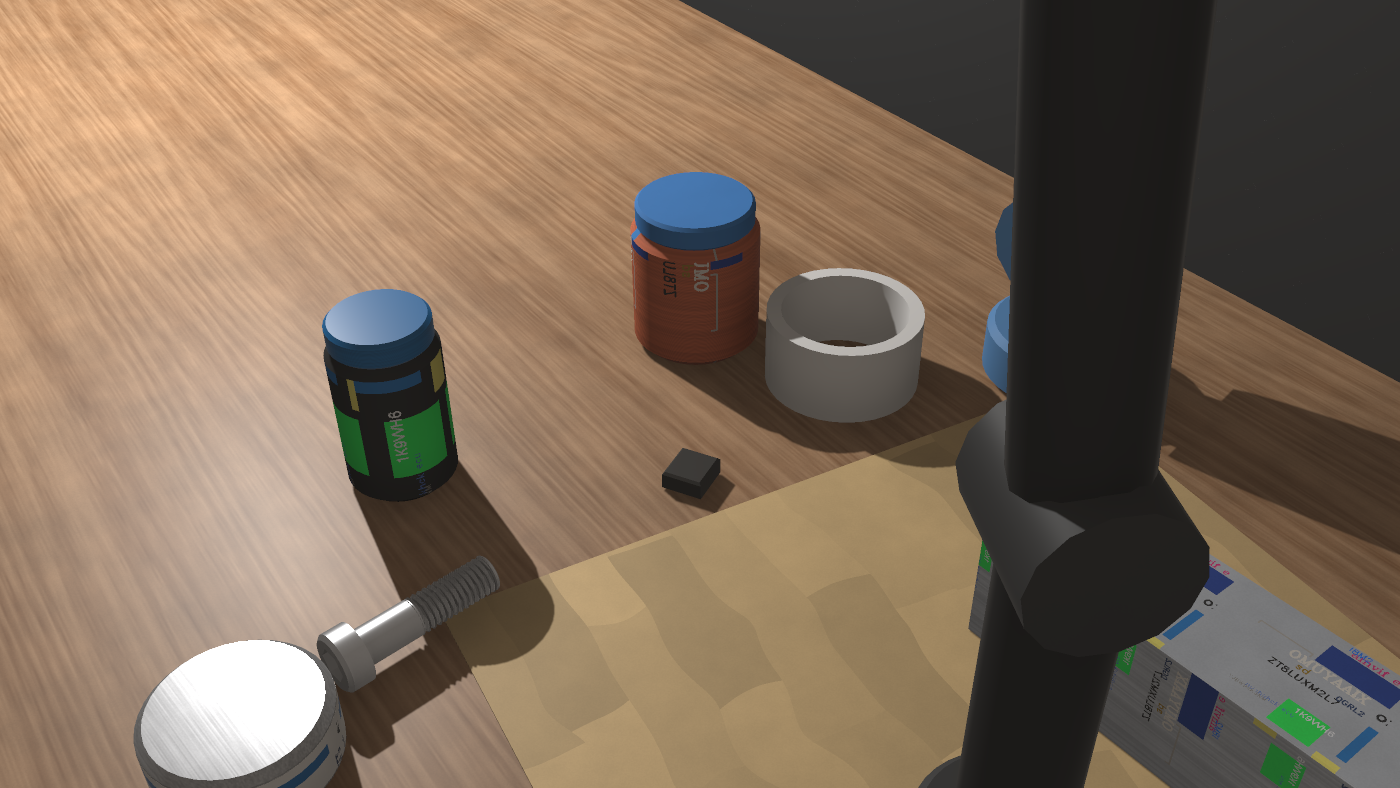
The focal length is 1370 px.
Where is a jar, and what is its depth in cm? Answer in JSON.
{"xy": [695, 267], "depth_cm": 80.0}
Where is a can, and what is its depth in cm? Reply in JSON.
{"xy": [243, 721], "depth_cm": 58.6}
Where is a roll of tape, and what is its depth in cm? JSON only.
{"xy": [843, 370], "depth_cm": 78.1}
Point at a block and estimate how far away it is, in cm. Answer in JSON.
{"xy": [691, 473], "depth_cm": 74.9}
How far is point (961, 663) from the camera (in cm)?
65.3
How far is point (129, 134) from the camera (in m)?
1.109
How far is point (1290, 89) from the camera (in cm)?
92.7
